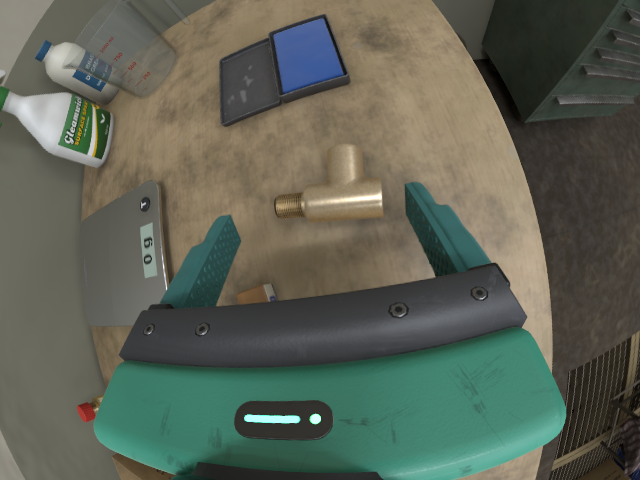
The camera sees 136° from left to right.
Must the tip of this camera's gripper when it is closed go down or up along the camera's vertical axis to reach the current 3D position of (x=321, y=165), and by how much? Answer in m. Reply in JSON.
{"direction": "up", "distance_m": 0.052}

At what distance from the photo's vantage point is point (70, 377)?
0.25m

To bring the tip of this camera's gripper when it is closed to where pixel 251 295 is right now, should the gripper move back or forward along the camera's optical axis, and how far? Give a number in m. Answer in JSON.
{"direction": "forward", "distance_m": 0.069}

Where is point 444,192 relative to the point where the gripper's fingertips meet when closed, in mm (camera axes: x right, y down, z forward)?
(106, -25, 56)

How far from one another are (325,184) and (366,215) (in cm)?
4.0

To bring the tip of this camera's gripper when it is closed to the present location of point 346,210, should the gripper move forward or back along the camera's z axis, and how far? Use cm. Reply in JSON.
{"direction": "forward", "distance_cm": 4.7}

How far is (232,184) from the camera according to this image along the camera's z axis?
25.8 centimetres

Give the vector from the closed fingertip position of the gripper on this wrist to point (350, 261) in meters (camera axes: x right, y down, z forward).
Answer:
(0.027, 0.033, 0.072)

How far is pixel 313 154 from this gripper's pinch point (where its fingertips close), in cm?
10.8

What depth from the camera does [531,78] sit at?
25.87 inches

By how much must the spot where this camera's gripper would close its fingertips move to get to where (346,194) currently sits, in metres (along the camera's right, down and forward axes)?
(0.021, -0.018, 0.044)

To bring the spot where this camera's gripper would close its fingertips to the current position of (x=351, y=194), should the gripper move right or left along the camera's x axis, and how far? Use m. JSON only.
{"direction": "right", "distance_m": 0.025}

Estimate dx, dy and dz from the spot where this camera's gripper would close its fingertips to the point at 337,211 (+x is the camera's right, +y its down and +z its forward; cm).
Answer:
(1.5, -0.6, 4.9)

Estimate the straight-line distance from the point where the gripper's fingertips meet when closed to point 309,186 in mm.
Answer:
63

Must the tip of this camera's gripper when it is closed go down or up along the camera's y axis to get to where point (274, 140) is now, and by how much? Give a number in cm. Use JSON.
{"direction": "up", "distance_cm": 8.3}

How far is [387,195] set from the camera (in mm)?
220

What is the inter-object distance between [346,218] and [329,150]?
0.06 m

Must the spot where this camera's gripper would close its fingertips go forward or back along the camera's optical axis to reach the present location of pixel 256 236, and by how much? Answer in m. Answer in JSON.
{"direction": "forward", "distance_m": 0.095}

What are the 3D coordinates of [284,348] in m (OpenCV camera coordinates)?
(-0.008, 0.024, 0.056)

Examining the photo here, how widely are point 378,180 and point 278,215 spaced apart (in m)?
0.09
